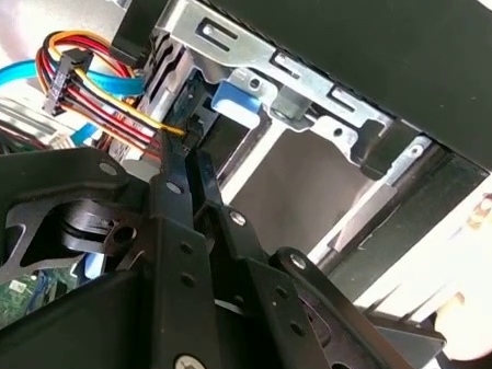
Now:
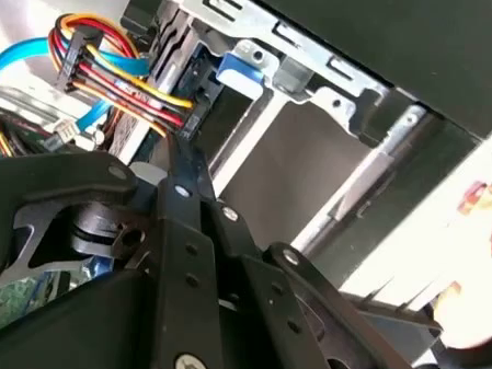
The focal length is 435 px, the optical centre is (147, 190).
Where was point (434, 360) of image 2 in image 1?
[439, 368]
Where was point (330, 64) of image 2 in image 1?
[331, 94]
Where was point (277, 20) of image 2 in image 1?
[275, 50]
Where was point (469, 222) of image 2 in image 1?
[478, 236]
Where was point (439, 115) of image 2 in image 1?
[446, 147]
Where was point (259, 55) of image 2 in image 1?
[256, 82]
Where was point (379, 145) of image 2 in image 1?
[382, 176]
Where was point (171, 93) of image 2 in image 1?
[165, 118]
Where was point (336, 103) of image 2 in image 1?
[338, 132]
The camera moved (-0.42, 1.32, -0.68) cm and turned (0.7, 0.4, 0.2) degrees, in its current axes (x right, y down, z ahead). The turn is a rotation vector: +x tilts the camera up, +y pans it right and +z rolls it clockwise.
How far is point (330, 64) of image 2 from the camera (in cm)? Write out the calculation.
In image 1: (331, 94)
Lens distortion: small
Without the rotation = (331, 94) rotated by (-0.7, -0.4, -0.2) degrees = (327, 99)
Parallax in y = 99 - 64 = 35 px
Pixels from centre = 99 - 190 = -91 px
Depth = (focal length * move down - pixels from centre * move ahead) / parallax = (435 * 1.32 - (-91) * (-0.68)) / 35 = (574.2 - 61.88) / 35 = 512.32 / 35 = 14.6 cm
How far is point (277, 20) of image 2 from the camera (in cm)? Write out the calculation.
In image 1: (275, 50)
Lens distortion: small
Without the rotation = (275, 50) rotated by (-0.7, -0.4, -0.2) degrees = (271, 56)
Parallax in y = 56 - 20 = 36 px
Pixels from centre = 56 - 190 = -134 px
Depth = (focal length * move down - pixels from centre * move ahead) / parallax = (435 * 1.32 - (-134) * (-0.68)) / 36 = (574.2 - 91.12) / 36 = 483.08 / 36 = 13.4 cm
